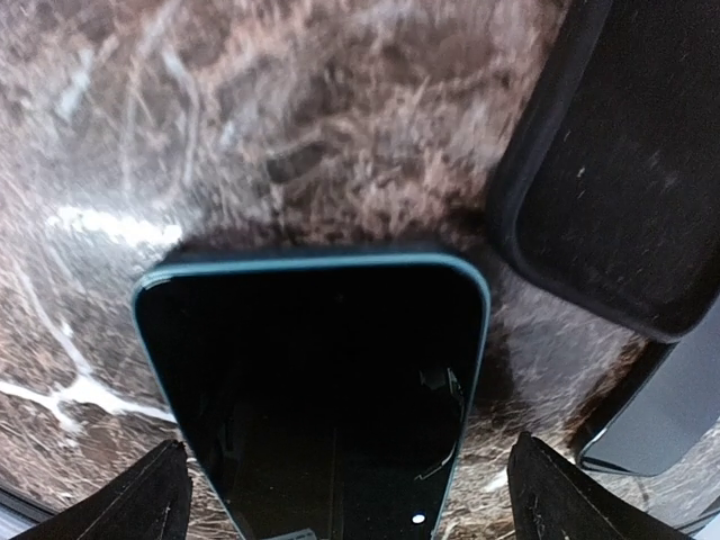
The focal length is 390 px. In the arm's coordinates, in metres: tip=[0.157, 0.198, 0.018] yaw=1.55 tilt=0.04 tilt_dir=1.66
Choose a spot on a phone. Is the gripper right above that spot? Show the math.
Phone: at (316, 371)
Spot straight below the gripper: (350, 455)
Gap right in the picture ≈ -0.008 m
Gap up in the picture ≈ 0.031 m
Picture right, in the arm's axes = (cos(yaw), sin(yaw)) = (cos(1.55), sin(1.55)) = (0.021, 1.000)
Picture up, in the arm's axes = (-sin(yaw), cos(yaw)) = (-1.000, 0.021)
Move = gap right × picture right + gap up × picture up = -0.008 × (0.021, 1.000) + 0.031 × (-1.000, 0.021) = (-0.031, -0.007) m
Target = tip + move = (0.157, 0.198) + (-0.031, -0.007) = (0.126, 0.191) m
Distance to move = √((-0.031)² + (-0.007)²) = 0.032 m
Lined up (within 0.02 m)? 0.032 ≥ 0.02, so no
